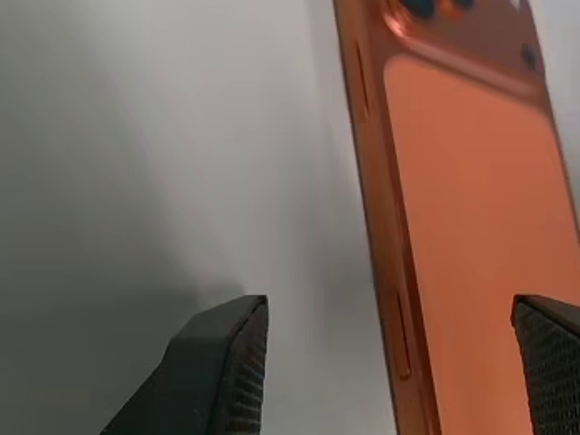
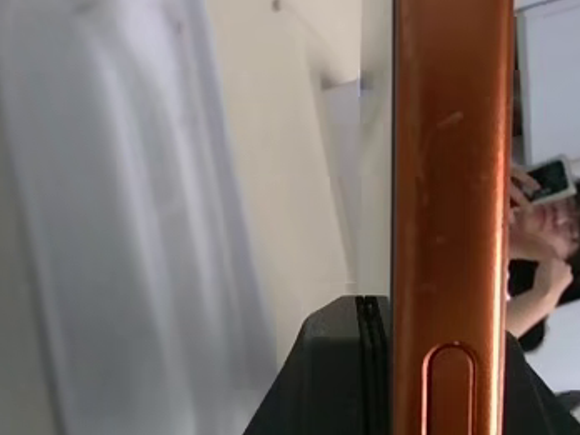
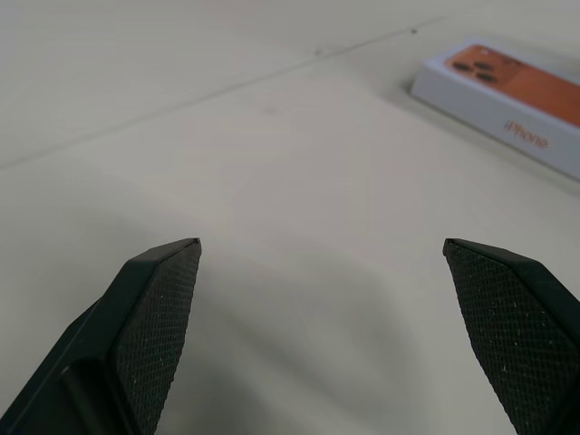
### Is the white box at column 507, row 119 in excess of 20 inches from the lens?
nope

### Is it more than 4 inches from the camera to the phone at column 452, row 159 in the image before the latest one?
nope

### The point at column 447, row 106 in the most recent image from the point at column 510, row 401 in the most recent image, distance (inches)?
My estimate is 9.9 inches.

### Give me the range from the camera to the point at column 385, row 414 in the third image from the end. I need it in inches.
Around 5.0 inches.

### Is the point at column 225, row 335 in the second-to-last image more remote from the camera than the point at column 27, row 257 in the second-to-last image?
yep

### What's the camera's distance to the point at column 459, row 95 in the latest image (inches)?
The camera is 10.5 inches from the point at column 459, row 95 in the latest image.

